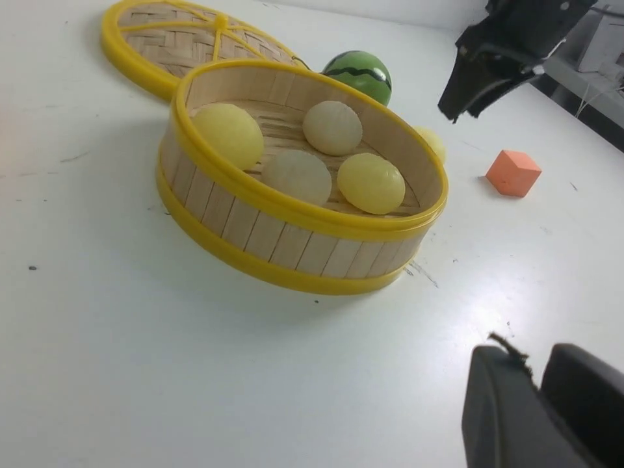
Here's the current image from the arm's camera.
What's the distance from my viewpoint to the surface at 447,129? (Unit: inches) No need to be exact.

29

The surface at 470,62 is it farther from camera than the surface at 164,435? Reply YES or NO.

YES

Can you tell if the surface at 376,47 is more than 67 in away from the camera? Reply YES or NO.

NO

Can you tell how far the surface at 554,164 is from the camera? (Unit: inches) No need to be exact.

31

